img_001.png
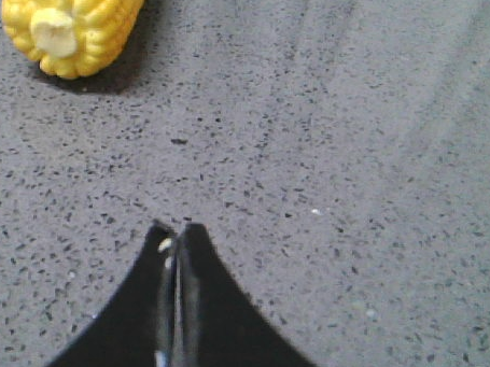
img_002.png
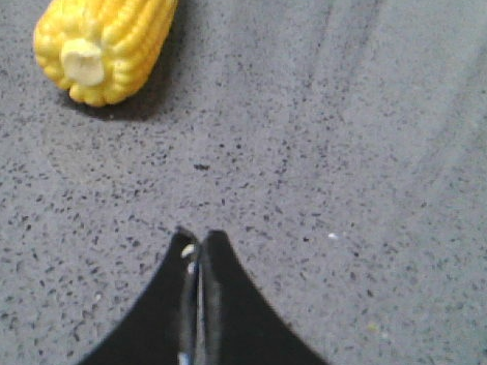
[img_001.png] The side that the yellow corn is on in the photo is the left.
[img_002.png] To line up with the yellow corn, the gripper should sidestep left.
